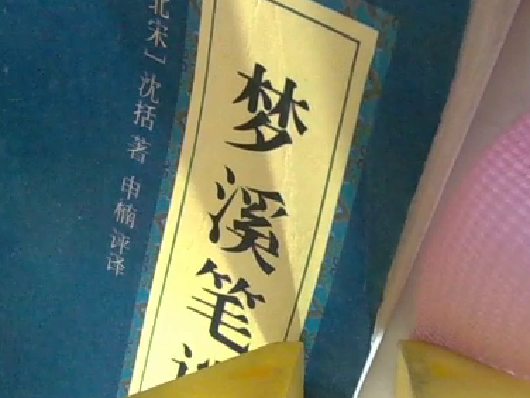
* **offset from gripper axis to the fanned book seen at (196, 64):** Left: 1.0 inches, up: 1.9 inches.
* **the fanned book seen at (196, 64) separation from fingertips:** 2.2 inches.
